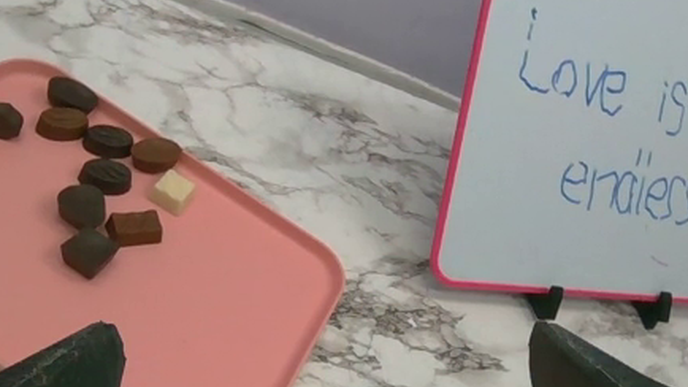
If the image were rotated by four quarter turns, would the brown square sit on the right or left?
left
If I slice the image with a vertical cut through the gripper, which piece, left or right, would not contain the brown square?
right
